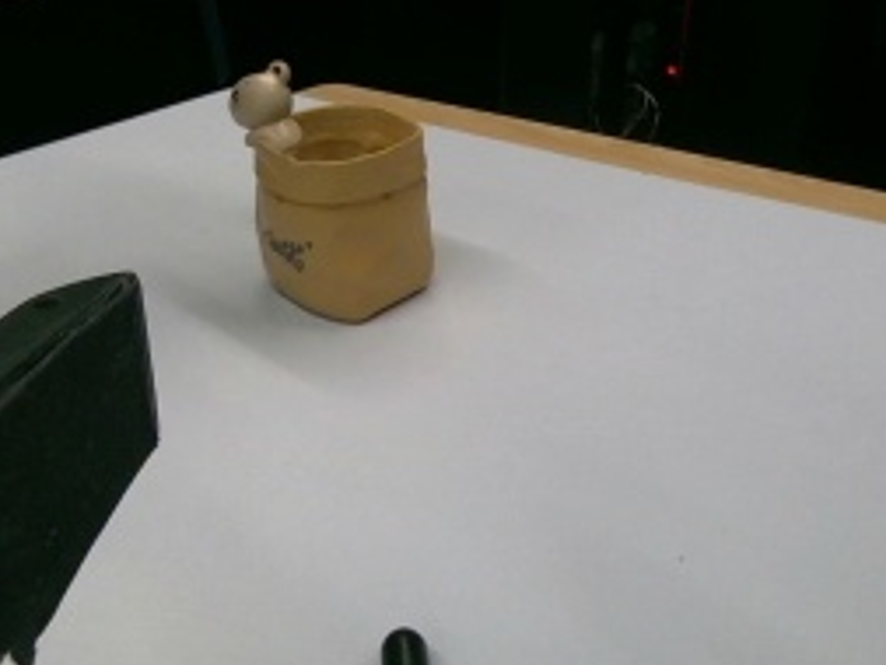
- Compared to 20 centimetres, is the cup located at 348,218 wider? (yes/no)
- no
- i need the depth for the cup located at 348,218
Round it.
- Estimated at 31 centimetres.
